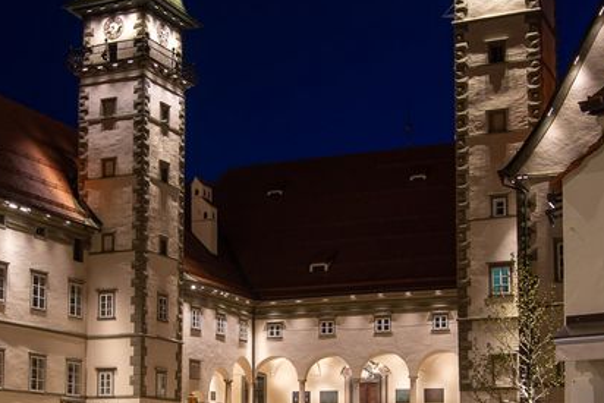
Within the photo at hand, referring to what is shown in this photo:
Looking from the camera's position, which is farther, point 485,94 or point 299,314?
point 299,314

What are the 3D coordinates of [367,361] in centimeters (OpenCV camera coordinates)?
(344, 845, 6906)

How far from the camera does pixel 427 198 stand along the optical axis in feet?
236

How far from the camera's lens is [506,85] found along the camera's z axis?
56342 millimetres

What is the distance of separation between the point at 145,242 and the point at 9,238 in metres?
7.74

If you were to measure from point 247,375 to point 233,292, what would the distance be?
16.8 feet

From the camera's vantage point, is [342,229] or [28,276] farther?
[342,229]

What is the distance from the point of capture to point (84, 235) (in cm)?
6076

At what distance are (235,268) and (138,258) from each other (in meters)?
13.9

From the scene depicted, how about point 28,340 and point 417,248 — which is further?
point 417,248

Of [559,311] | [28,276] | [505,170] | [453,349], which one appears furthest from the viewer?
[453,349]

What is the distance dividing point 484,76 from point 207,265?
19943 mm

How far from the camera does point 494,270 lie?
54.6m

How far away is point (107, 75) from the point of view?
64.0m

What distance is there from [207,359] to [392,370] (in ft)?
32.7

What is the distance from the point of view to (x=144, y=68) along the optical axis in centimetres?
6303

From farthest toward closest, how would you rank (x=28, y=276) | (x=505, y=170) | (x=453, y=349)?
1. (x=453, y=349)
2. (x=28, y=276)
3. (x=505, y=170)

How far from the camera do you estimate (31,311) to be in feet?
184

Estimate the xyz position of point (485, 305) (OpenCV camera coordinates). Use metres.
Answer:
(7.64, 4.33, 54.42)

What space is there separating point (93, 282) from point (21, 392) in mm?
7998

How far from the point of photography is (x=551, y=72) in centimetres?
5799

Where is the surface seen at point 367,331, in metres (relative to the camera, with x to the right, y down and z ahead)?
(3.45, 6.91, 69.21)

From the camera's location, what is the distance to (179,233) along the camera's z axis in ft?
210
